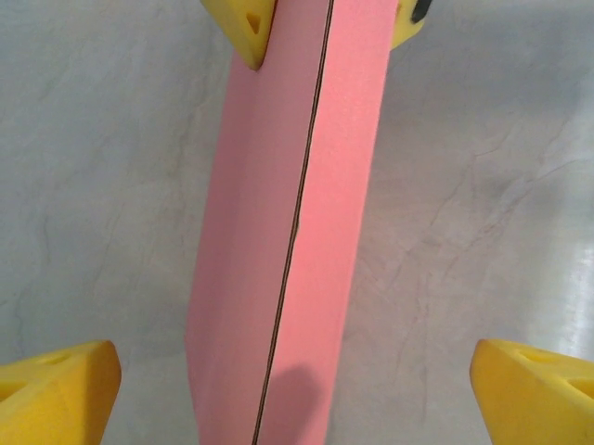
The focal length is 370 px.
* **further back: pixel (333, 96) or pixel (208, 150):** pixel (208, 150)
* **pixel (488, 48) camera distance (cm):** 26
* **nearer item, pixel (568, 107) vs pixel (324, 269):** pixel (324, 269)
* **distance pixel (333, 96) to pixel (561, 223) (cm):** 19
